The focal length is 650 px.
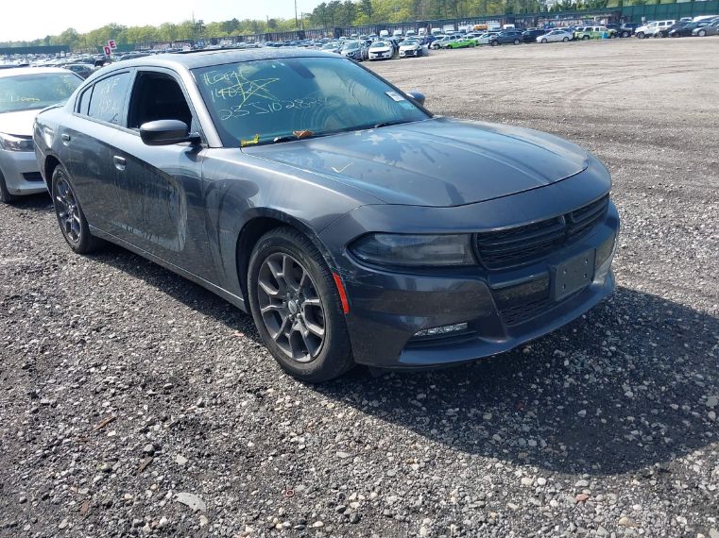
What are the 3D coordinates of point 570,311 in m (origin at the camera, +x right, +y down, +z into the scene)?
(1.06, 0.21, 3.26)

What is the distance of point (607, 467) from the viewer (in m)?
2.74

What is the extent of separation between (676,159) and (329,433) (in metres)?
7.20

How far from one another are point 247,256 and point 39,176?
5.58 m

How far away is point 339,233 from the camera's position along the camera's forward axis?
2983mm

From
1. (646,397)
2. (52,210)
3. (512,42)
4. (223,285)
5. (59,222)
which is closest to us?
(646,397)

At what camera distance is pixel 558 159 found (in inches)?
139

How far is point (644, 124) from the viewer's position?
36.8ft

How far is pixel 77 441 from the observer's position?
10.4ft

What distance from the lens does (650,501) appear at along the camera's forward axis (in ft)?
8.31

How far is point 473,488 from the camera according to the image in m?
2.68

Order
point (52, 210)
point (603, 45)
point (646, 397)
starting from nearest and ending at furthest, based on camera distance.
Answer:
point (646, 397)
point (52, 210)
point (603, 45)

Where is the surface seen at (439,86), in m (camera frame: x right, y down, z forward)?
(2.62, -5.96, 21.00)

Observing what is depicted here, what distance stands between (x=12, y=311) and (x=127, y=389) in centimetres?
179

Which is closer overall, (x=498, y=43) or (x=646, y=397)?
(x=646, y=397)

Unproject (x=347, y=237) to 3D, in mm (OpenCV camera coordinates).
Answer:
(-56, -145, 2961)

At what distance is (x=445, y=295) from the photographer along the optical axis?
2.89 meters

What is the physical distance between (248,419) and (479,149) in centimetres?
188

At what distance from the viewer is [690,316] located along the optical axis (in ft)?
13.2

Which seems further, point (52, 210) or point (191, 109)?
point (52, 210)

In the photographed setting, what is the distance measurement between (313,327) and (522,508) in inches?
52.5

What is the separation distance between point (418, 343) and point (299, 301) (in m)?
0.71

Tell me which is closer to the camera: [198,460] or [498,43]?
[198,460]
